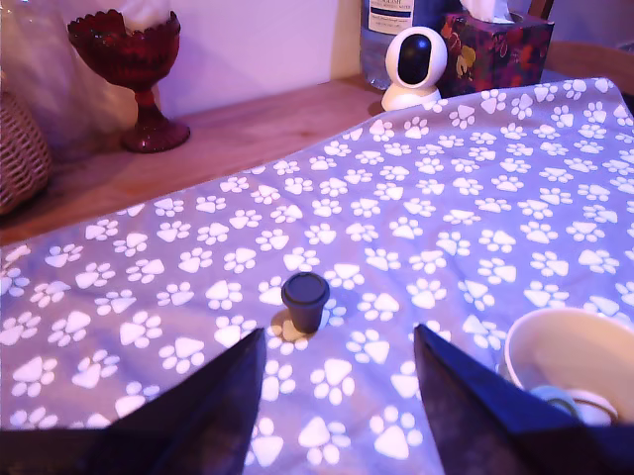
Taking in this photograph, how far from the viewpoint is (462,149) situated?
0.56 metres

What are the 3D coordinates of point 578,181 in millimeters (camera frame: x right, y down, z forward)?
(285, -67, 498)

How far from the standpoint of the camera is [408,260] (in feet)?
1.34

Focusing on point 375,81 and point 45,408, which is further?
point 375,81

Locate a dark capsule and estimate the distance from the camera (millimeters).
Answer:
(304,302), 319 millimeters

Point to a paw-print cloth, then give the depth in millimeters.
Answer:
(475,198), 479 millimeters

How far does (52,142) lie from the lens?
592mm

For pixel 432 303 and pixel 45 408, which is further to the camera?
pixel 432 303

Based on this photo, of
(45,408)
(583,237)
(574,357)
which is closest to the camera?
(574,357)

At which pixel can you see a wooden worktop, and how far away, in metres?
(249, 134), 0.615 metres

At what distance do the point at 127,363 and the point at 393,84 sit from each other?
48.8cm

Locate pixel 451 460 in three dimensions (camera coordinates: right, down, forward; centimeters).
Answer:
(2.8, 4.8, 9.8)

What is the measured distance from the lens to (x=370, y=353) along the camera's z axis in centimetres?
33.1

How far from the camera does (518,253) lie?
1.347 feet

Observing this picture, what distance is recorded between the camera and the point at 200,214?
472 mm

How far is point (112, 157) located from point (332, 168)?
0.930 ft

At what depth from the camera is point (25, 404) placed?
30.8cm

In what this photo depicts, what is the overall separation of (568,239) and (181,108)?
0.54m

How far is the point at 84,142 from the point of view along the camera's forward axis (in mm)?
608

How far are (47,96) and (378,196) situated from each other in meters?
0.43
